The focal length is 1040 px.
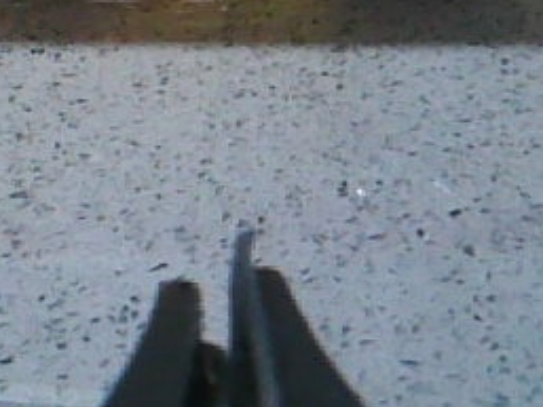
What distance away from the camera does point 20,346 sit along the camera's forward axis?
0.193 metres

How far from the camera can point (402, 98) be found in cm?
25.2

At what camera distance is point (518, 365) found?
0.190 metres

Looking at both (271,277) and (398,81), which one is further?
(398,81)

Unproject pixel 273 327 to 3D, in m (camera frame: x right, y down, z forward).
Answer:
(0.000, 0.012, 0.101)

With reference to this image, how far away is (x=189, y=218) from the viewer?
8.64 inches

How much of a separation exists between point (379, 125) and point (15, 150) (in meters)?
0.085

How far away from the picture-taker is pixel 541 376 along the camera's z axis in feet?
0.618

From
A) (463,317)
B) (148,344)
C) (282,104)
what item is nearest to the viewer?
(148,344)

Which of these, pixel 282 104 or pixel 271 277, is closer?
pixel 271 277

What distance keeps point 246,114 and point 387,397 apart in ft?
0.283

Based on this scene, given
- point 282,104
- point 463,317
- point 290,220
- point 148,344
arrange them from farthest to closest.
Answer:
1. point 282,104
2. point 290,220
3. point 463,317
4. point 148,344

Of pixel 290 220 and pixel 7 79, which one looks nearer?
pixel 290 220

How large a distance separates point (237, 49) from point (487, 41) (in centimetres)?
6.5

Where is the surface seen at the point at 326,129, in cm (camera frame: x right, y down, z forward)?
(1.3, -1.7, 24.3)

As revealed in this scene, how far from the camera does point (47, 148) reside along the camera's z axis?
0.238 meters

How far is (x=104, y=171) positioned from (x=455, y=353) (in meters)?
0.086

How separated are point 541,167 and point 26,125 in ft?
0.388

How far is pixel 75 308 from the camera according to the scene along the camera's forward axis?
20.0cm

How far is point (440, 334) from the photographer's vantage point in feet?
0.640

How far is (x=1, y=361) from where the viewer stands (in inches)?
7.49

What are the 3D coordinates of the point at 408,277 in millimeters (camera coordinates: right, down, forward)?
(26, 14, 206)

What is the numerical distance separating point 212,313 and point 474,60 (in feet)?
0.580
